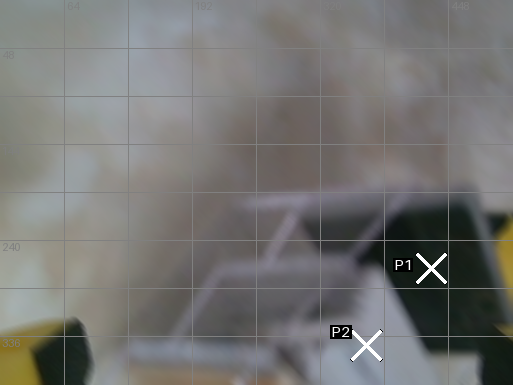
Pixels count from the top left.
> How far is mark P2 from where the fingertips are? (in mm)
41
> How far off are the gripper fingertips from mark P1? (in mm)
73
